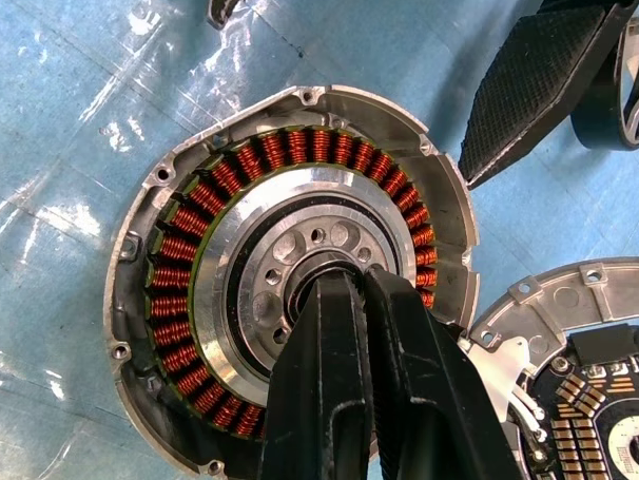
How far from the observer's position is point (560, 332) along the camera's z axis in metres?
0.105

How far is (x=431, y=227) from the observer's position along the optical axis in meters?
0.118

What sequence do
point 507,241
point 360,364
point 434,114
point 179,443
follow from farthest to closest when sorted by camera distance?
point 507,241 → point 434,114 → point 179,443 → point 360,364

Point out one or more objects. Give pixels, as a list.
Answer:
- spoked rotor [632,74]

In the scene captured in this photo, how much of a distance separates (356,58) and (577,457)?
12.9cm

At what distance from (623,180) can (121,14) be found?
255 millimetres

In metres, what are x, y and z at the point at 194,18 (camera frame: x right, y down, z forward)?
(-0.035, -0.062, 0.115)

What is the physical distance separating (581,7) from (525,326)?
84mm

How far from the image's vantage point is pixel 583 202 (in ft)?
0.724

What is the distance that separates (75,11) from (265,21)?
0.168ft

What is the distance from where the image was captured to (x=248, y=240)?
92mm

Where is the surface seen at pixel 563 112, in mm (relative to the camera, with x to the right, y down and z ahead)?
(61, -32, 105)

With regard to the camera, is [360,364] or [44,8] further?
[44,8]

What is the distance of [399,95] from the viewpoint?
0.492 ft

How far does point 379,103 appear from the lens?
93mm

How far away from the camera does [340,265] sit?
0.099 metres

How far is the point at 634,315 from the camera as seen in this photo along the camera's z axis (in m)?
0.100

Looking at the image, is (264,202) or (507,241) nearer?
(264,202)
